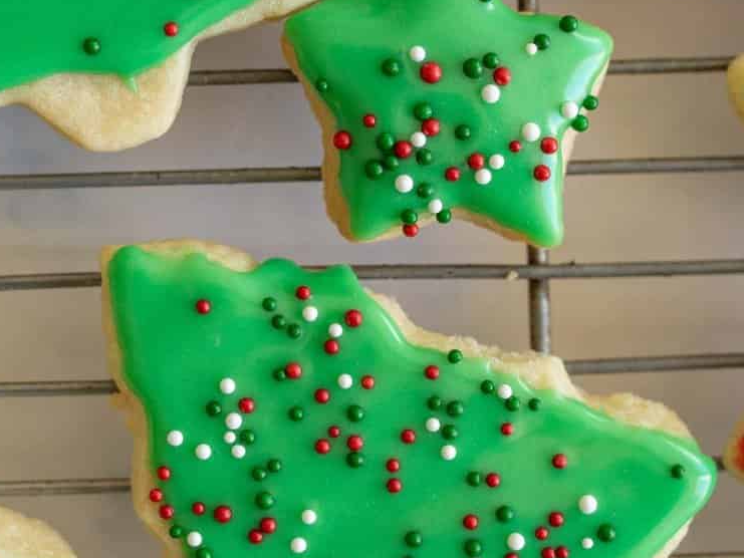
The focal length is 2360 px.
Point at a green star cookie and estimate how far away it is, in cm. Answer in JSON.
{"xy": [444, 98], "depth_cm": 31.2}
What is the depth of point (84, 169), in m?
0.34
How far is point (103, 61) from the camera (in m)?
0.32
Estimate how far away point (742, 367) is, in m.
0.33
